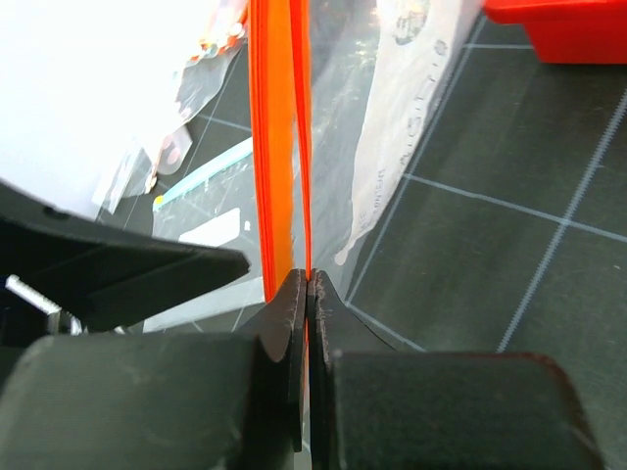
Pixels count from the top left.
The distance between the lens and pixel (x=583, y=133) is 0.223 m.
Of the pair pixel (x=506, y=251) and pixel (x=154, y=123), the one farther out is pixel (x=154, y=123).
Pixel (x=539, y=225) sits 0.225 m from the camera.
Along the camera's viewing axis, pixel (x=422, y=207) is 0.276 m out.
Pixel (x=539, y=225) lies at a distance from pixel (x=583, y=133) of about 0.060 m.
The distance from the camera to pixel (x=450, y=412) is 0.030 m.
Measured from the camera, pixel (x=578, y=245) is 0.210 m away.
